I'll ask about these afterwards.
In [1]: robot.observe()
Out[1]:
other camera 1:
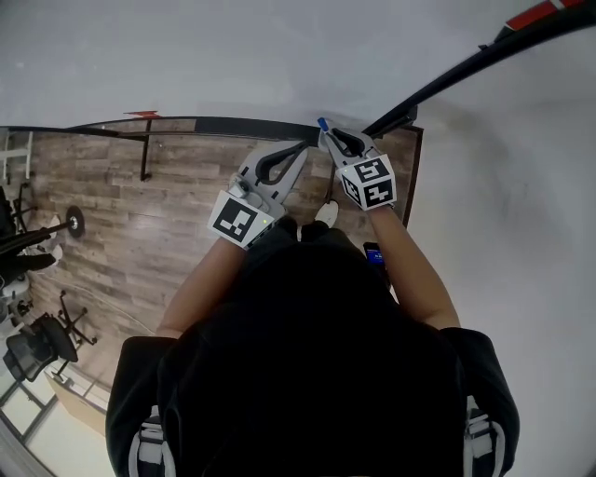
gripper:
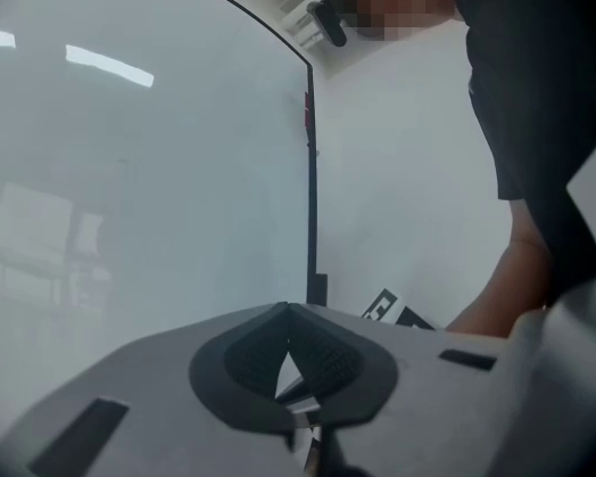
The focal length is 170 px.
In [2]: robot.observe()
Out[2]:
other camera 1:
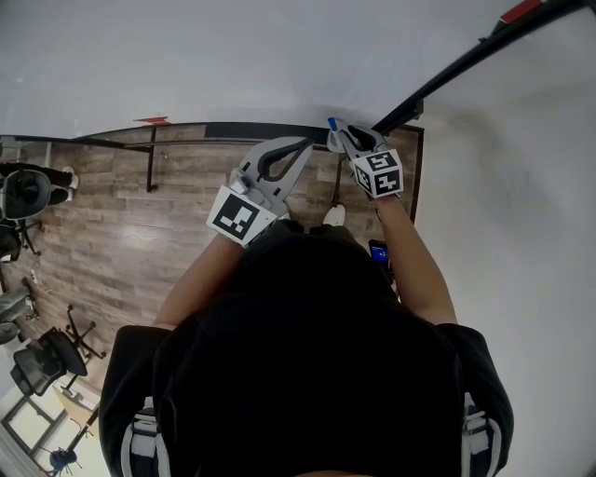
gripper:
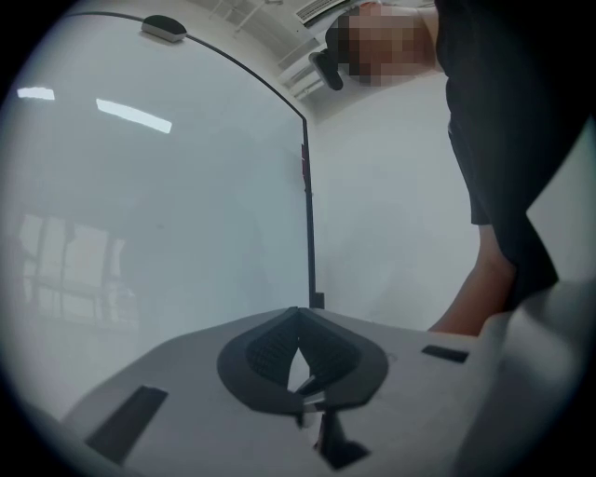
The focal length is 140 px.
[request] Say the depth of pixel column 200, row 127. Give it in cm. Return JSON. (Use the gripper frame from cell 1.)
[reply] {"estimate_cm": 15.9}
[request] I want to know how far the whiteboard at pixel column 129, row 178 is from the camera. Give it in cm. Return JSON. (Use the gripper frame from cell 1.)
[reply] {"estimate_cm": 10.9}
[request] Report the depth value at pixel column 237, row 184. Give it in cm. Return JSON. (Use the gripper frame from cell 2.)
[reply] {"estimate_cm": 20.3}
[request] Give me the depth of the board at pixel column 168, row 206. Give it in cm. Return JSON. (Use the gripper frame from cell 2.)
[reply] {"estimate_cm": 12.7}
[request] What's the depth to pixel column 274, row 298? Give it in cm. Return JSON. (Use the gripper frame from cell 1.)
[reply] {"estimate_cm": 23.1}
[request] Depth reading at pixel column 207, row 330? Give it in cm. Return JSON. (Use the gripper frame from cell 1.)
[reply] {"estimate_cm": 6.7}
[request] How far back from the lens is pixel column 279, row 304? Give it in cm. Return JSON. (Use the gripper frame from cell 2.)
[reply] {"estimate_cm": 22.9}
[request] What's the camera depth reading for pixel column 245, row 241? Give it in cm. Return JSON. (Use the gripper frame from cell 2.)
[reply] {"estimate_cm": 20.2}
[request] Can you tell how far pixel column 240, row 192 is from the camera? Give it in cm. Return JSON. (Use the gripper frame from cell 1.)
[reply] {"estimate_cm": 20.1}
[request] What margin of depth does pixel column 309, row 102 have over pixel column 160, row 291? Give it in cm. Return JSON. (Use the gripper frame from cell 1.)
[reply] {"estimate_cm": 19.1}
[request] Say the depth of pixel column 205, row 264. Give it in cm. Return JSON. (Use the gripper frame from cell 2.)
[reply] {"estimate_cm": 15.4}
